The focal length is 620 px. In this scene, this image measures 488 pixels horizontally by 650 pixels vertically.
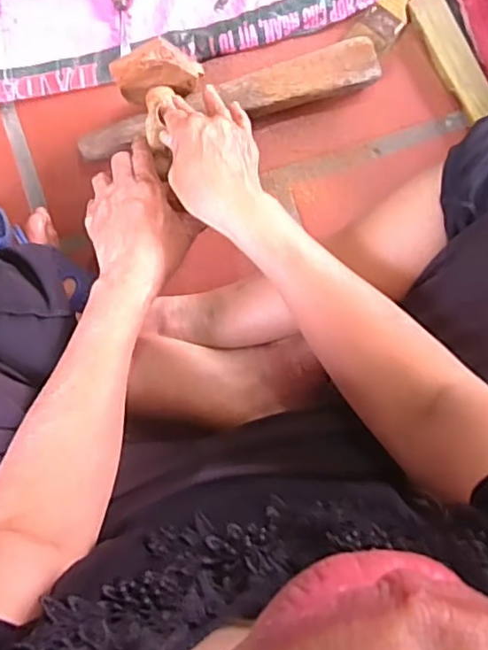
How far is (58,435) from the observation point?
1.484 feet

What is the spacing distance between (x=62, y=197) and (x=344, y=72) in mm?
332

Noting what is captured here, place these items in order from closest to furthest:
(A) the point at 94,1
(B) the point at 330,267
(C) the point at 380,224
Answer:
(B) the point at 330,267, (C) the point at 380,224, (A) the point at 94,1

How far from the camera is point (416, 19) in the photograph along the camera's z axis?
26.90 inches

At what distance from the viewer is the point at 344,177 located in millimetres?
695

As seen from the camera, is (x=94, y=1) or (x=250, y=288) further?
(x=94, y=1)

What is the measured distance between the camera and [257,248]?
0.490 m

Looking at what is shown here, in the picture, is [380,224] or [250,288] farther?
[250,288]

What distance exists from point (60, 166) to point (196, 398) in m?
0.297

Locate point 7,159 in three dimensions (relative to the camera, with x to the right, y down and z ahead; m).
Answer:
(-0.259, -0.181, 0.665)

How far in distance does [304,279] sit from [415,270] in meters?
0.106

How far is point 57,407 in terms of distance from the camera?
46.1 cm

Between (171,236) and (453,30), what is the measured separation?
0.419 meters

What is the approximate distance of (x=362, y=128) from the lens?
2.279ft

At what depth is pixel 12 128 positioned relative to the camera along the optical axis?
0.663m

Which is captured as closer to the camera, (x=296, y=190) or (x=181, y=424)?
(x=181, y=424)

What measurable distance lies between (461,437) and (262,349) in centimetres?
22.7

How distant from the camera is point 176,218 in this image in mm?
542

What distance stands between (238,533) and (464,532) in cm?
12.7

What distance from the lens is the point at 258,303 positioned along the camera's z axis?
0.600 metres

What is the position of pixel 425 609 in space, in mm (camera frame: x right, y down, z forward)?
(23, 36, 83)

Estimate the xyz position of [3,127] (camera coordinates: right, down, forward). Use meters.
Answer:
(-0.263, -0.216, 0.662)

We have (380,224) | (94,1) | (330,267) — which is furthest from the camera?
(94,1)
